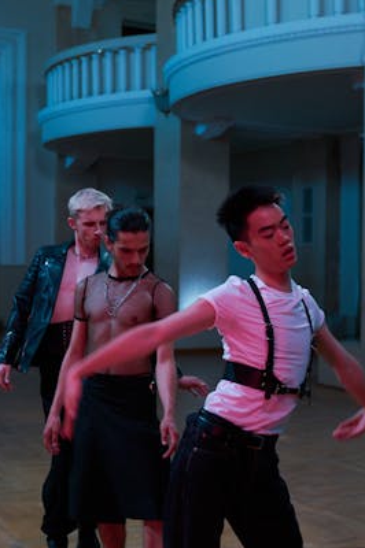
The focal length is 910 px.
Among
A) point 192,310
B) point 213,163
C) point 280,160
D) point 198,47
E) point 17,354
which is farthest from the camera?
point 280,160

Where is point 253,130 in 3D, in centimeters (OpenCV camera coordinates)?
(107, -217, 1380)

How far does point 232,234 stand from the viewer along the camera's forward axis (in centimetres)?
246

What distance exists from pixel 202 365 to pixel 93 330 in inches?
322

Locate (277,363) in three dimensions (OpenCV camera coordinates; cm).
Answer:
(25, 24, 239)

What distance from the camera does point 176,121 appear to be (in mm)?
13016

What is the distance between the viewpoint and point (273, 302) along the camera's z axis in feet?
7.87

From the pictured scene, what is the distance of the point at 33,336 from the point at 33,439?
3074 millimetres

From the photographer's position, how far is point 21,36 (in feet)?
57.3

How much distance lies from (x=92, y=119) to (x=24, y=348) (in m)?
10.6

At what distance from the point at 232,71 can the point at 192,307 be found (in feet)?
26.2

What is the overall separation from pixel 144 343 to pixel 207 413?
0.33 metres

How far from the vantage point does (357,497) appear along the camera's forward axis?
16.9 feet

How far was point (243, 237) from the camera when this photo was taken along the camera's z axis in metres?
2.42

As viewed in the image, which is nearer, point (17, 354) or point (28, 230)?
point (17, 354)

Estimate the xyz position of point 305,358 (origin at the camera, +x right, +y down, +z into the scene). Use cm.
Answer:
(33, 23, 247)

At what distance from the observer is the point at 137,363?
324cm

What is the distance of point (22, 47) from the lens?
57.4 ft

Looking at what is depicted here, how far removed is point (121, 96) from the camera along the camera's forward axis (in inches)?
539

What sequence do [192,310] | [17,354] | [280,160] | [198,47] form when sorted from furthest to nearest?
[280,160] > [198,47] > [17,354] > [192,310]

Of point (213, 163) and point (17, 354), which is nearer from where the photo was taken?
point (17, 354)

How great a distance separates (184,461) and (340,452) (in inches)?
163
